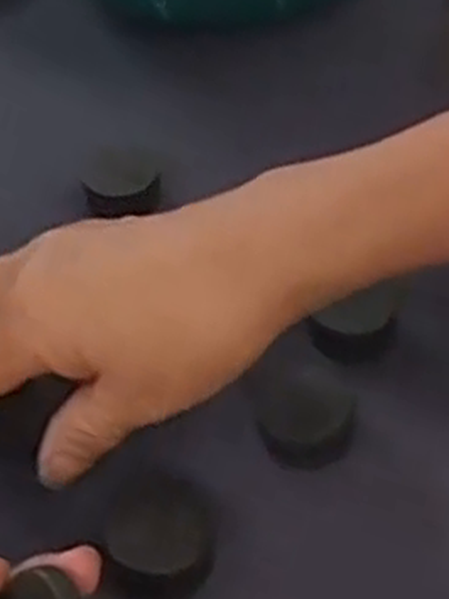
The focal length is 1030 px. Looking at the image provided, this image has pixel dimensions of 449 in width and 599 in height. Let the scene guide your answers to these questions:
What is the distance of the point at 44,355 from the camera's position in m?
0.323

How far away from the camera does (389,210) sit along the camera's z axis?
12.01 inches

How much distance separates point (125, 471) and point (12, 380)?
0.052m

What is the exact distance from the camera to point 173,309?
1.024ft

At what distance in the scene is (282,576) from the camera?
340 mm

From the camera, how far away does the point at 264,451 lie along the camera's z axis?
36.8 cm

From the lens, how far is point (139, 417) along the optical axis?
33.5 cm

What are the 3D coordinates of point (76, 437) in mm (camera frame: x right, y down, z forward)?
(-47, 44, 350)

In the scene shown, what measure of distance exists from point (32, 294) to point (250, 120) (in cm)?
30.4

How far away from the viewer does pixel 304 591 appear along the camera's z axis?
1.108 ft

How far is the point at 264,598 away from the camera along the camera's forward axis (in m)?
0.335

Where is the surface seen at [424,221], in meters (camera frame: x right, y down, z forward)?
(0.060, -0.023, 0.306)

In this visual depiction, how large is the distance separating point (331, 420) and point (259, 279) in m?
0.072

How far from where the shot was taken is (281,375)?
377 mm

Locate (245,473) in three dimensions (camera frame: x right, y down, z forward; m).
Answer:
(0.008, 0.058, 0.364)

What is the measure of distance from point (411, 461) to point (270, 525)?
0.056 m

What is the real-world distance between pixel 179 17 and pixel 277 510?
30.2cm
